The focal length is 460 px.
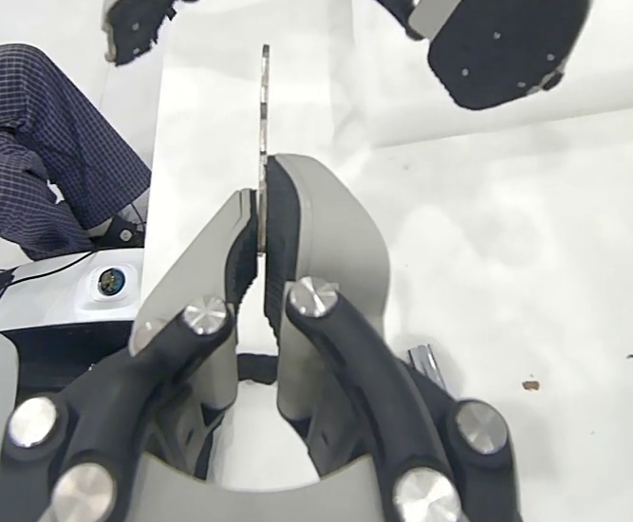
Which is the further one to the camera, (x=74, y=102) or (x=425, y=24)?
(x=74, y=102)

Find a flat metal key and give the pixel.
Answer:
[264,114]

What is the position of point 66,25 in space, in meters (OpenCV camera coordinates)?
(-0.840, -0.774, 1.332)

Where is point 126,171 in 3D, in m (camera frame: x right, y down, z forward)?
(-0.383, -0.173, 0.852)

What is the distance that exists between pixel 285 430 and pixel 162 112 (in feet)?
1.054

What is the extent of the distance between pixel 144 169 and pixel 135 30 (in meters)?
0.845

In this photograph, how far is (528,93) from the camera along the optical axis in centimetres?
14.3

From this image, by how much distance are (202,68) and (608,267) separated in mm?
400

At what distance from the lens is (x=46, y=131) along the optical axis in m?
0.714

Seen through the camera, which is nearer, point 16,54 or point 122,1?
point 122,1

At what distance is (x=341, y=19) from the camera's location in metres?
0.428

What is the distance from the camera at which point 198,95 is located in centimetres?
44.2

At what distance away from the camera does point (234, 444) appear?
335 mm

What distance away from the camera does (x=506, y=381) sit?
0.306m

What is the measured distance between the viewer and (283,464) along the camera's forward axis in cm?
32.5

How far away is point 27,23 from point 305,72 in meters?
1.529

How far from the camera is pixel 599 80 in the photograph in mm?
308

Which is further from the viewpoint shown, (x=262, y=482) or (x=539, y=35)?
(x=262, y=482)
